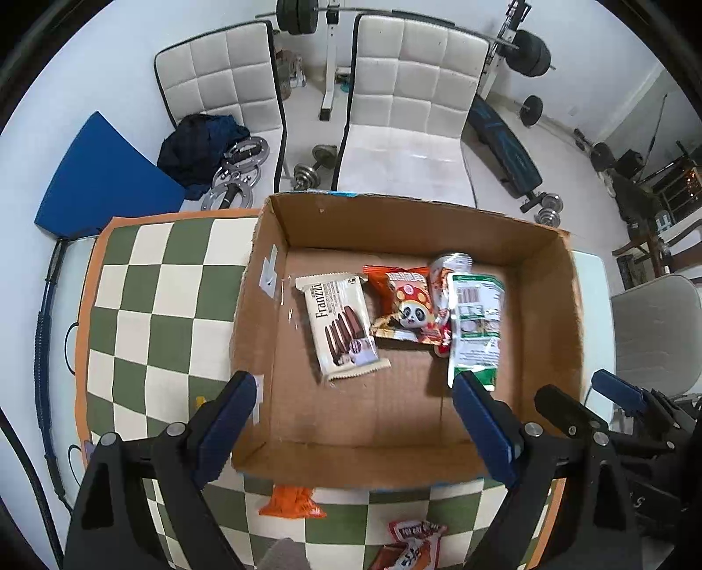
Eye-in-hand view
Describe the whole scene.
An open cardboard box holding several packaged snacks sits on a table with a green and white checkered cloth, and more packets lie on the cloth in front of it. Dark robotic arms or grippers reach in from the bottom and right. Behind the table are white padded chairs and weightlifting equipment.
The point seen at column 340, row 325: less than 0.2 m from camera? True or false?
False
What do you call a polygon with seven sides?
A heptagon
What depth does the camera see the point at column 252, row 362 at?
About 0.23 m
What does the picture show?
It shows robotic grippers at an open cardboard box with a few snack packets inside, on a checkered tablecloth.
